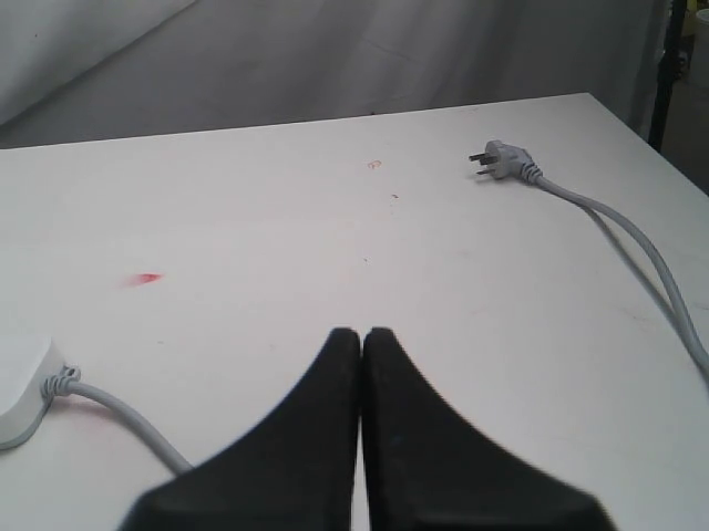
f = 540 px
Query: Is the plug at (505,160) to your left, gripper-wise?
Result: No.
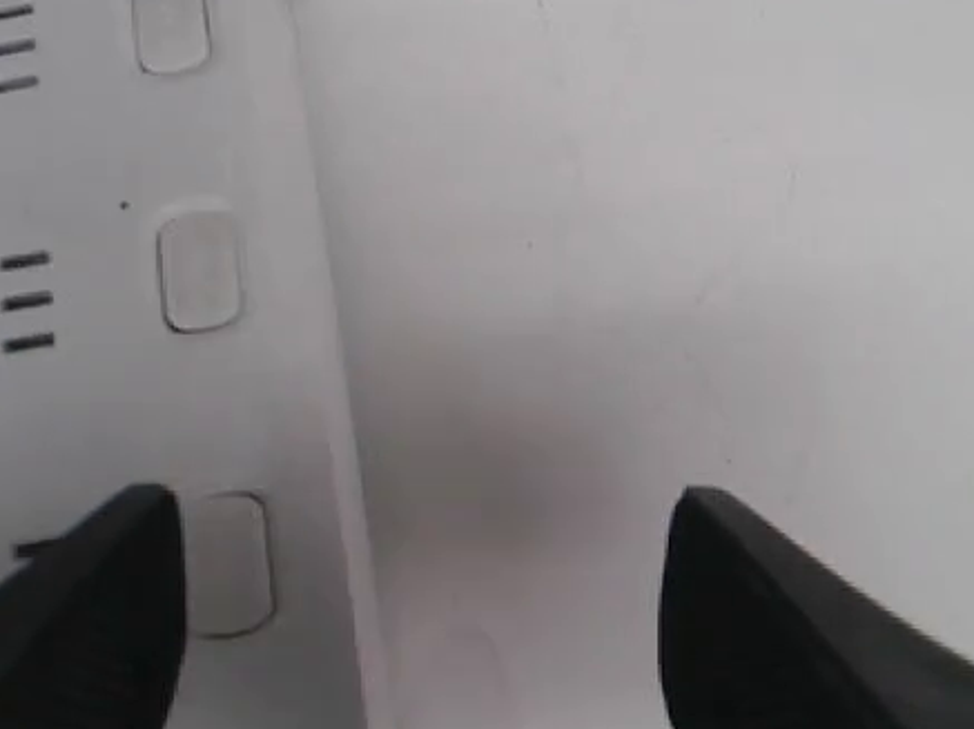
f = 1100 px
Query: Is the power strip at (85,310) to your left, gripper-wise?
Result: Yes.
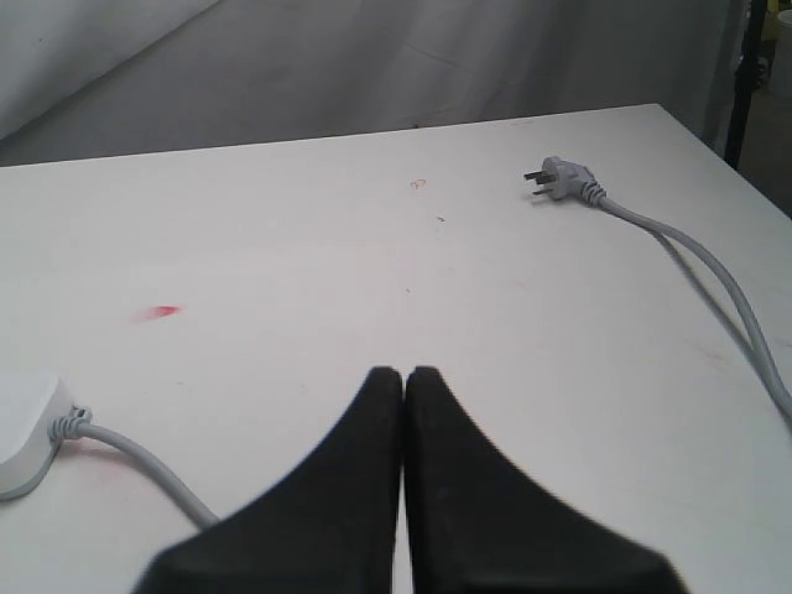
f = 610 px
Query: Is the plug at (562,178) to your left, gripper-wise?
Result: No.
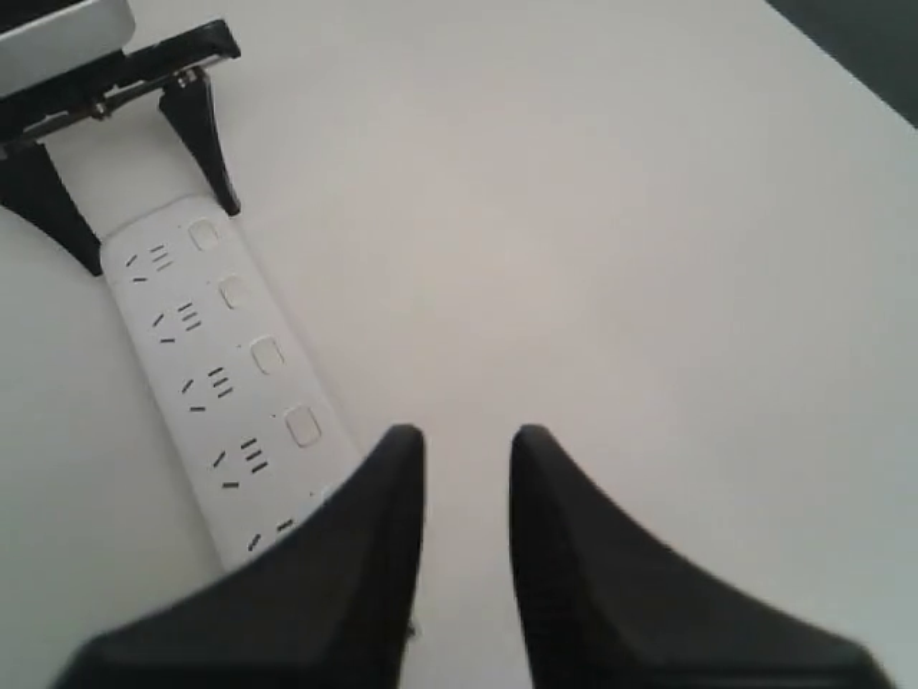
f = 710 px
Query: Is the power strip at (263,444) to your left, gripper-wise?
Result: Yes.
